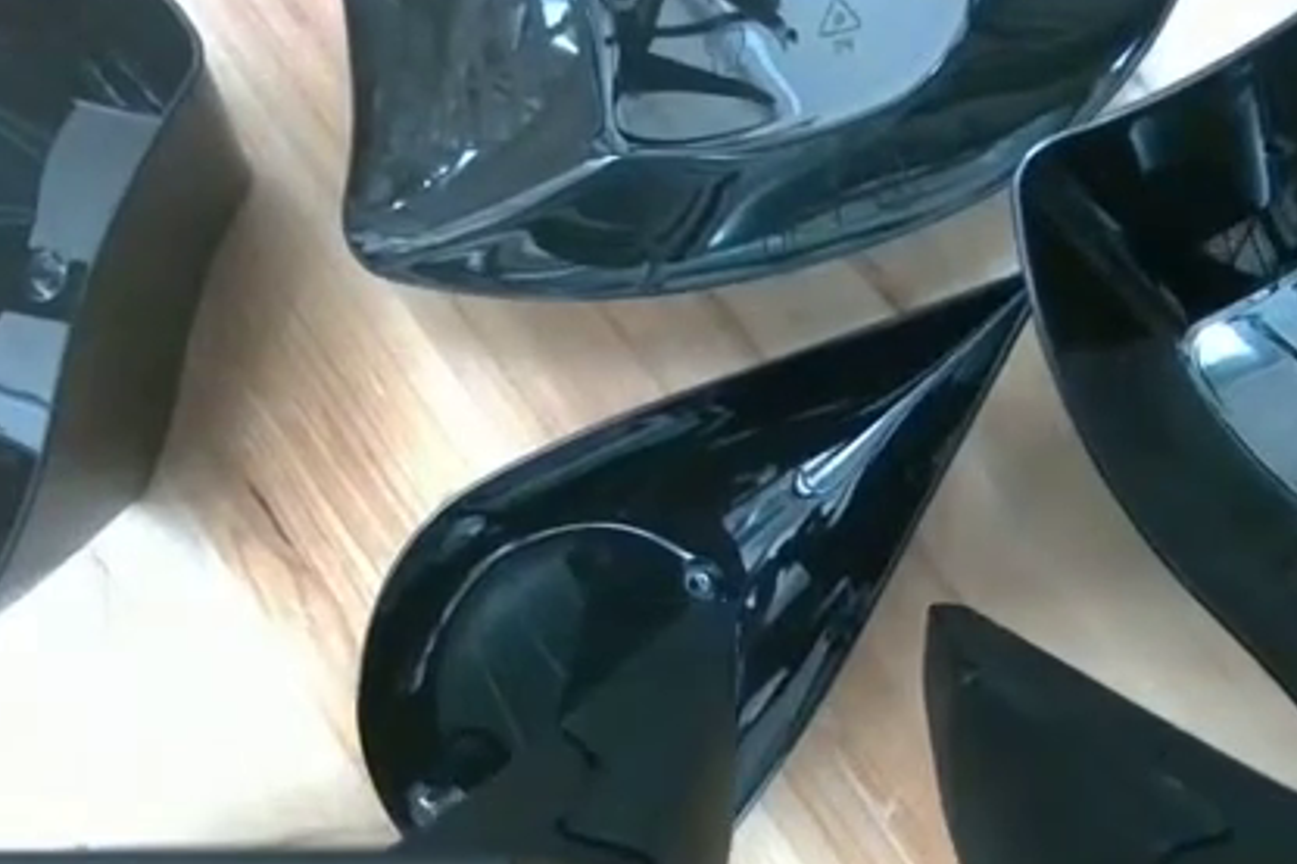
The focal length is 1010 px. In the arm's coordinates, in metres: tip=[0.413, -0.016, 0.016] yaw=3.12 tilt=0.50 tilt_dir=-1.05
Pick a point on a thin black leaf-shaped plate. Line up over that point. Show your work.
Thin black leaf-shaped plate: at (740, 497)
Spot straight below the gripper: (835, 642)
Gap right in the image ≈ -0.008 m
Gap up in the image ≈ 0.015 m
Image right, in the arm's axes = (cos(yaw), sin(yaw)) = (cos(3.12), sin(3.12)) = (-1.000, 0.022)
Image up, in the arm's axes = (-sin(yaw), cos(yaw)) = (-0.022, -1.000)
Move = gap right × image right + gap up × image up = -0.008 × (-1.000, 0.022) + 0.015 × (-0.022, -1.000) = (0.008, -0.015) m
New position = tip + move = (0.413, -0.016) + (0.008, -0.015) = (0.421, -0.031) m
Distance to move = √(0.008² + (-0.015)²) = 0.017 m
Lined up to begin with (within 0.02 m)? 0.017 < 0.02, so yes
